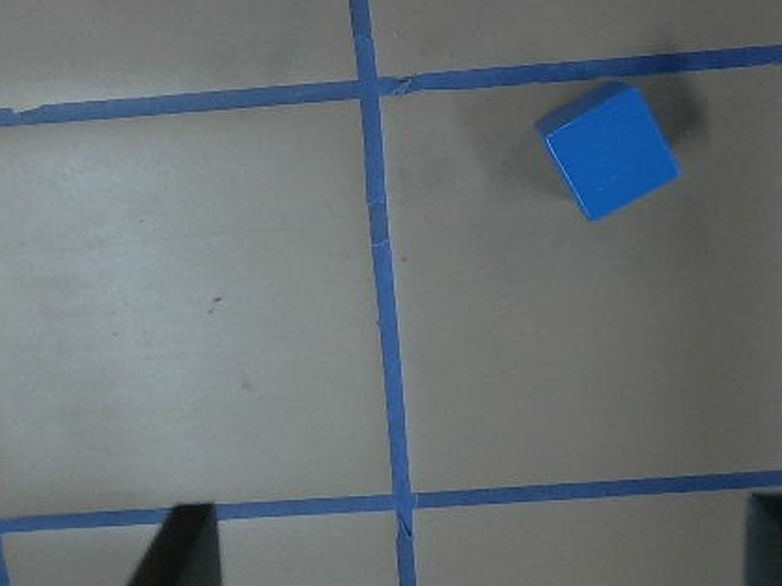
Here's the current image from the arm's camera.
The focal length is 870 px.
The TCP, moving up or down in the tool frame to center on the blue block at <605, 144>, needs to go 5.8 centimeters up.
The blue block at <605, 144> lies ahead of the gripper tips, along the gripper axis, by 25.9 centimeters.
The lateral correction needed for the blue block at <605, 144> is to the right.
